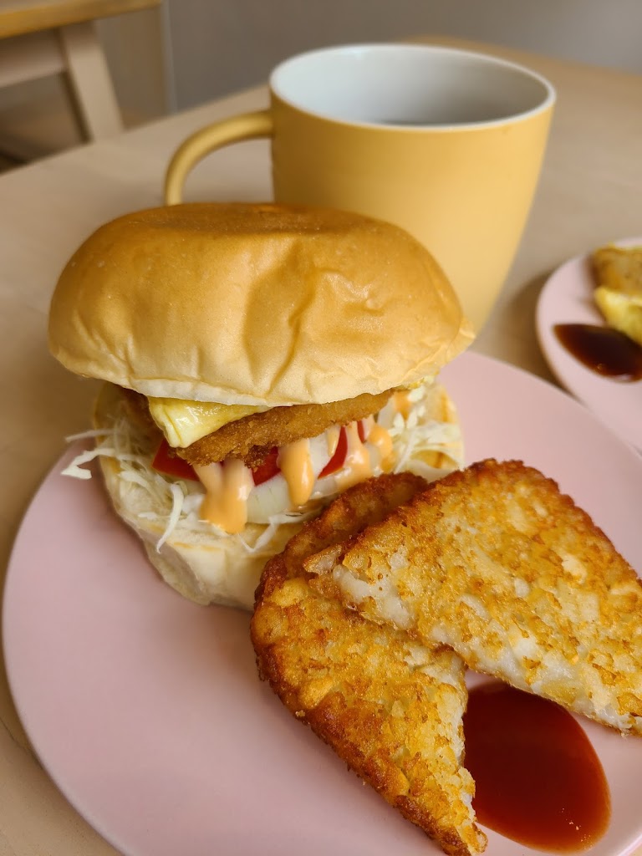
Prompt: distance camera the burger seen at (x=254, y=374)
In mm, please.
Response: 263 millimetres

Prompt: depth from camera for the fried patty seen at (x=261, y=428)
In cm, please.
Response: 28.2 centimetres

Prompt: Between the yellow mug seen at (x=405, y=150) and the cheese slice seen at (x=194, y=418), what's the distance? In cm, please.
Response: 10.2 centimetres

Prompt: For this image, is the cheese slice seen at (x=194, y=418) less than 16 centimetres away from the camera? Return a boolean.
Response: false

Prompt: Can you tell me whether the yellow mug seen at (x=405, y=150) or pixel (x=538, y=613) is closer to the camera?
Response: pixel (x=538, y=613)

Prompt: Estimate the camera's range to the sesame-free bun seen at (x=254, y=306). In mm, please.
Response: 265 millimetres

